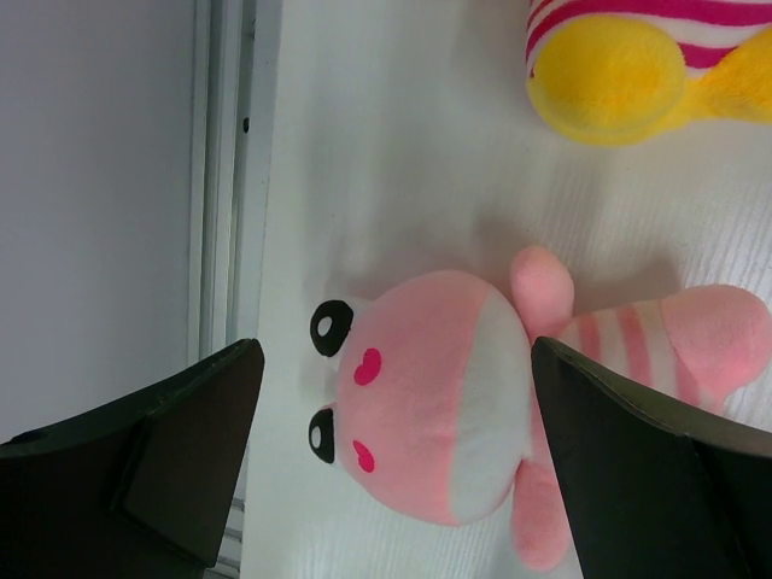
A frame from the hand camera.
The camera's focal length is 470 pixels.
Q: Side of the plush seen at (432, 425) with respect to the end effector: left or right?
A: Going by the photo, right.
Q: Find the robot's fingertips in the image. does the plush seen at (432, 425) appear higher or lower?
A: In the image, the plush seen at (432, 425) appears lower than the robot's fingertips.
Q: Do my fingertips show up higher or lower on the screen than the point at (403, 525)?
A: The fingertips are higher in the picture.
